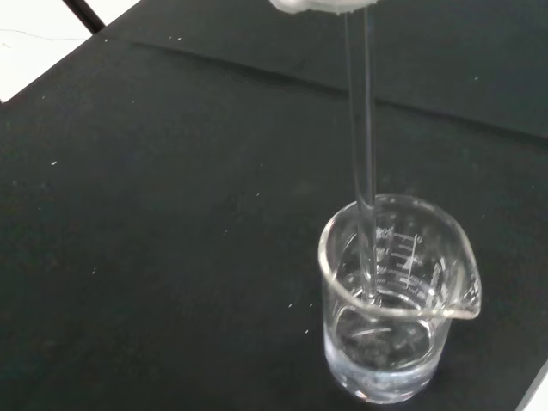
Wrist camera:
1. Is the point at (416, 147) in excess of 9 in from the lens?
yes
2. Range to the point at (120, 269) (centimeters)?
36.1 cm
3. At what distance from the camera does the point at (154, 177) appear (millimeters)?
417 mm
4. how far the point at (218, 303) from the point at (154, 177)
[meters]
0.131 m
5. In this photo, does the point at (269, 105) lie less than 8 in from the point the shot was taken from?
no
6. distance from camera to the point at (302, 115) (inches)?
17.7 in
